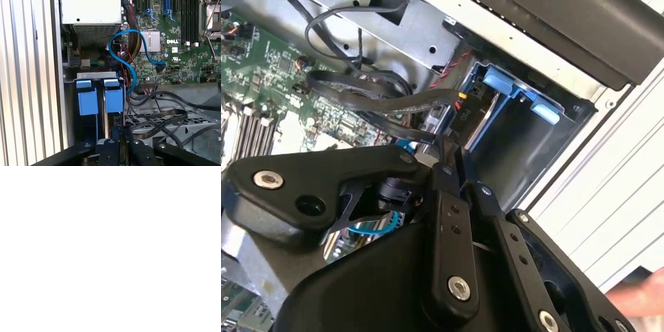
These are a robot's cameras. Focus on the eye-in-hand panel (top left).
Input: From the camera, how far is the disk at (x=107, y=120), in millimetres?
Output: Approximately 181 millimetres.
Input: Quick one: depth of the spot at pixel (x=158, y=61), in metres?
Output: Approximately 0.320 metres.
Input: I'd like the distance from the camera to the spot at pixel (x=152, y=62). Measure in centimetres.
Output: Approximately 31.4 centimetres.
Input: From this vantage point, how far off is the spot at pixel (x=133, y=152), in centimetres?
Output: Approximately 9.8 centimetres.
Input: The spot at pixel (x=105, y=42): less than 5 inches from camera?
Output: No.
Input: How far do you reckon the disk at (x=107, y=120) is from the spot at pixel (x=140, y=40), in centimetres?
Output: Approximately 14.2 centimetres.
